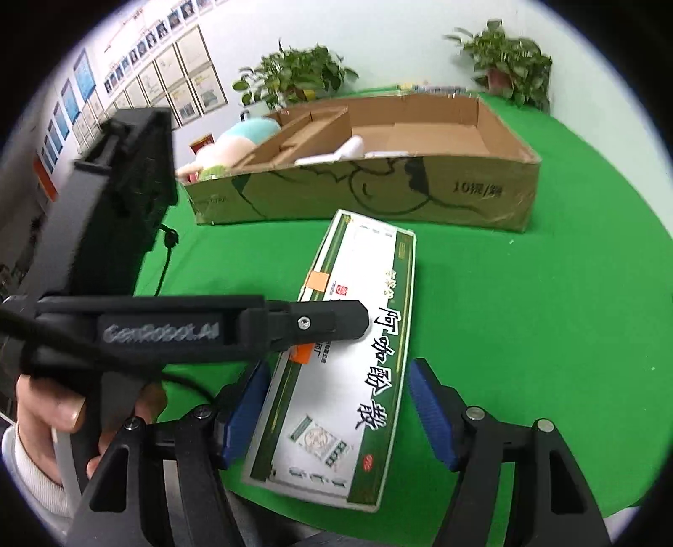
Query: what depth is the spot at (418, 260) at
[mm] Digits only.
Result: 198
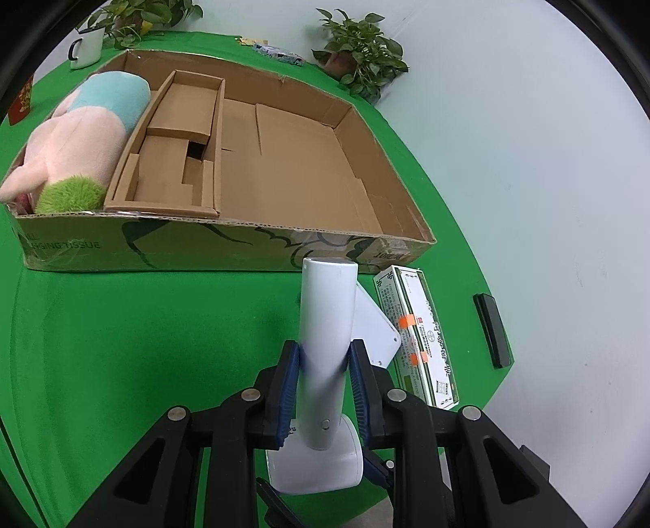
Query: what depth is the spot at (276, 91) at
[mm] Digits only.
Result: 387
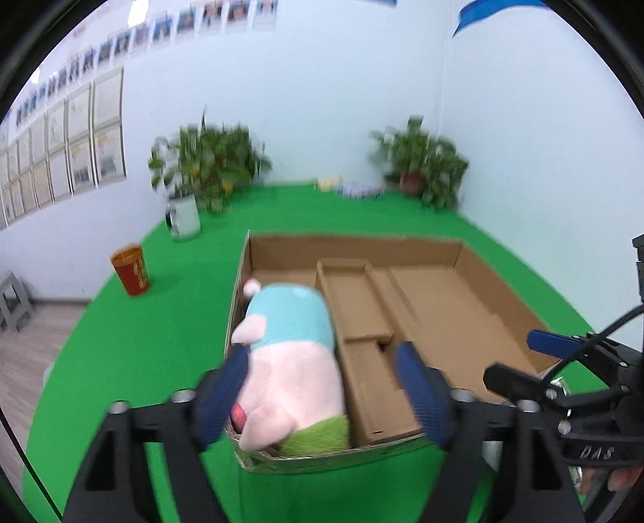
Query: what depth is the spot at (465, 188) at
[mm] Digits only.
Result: 1002
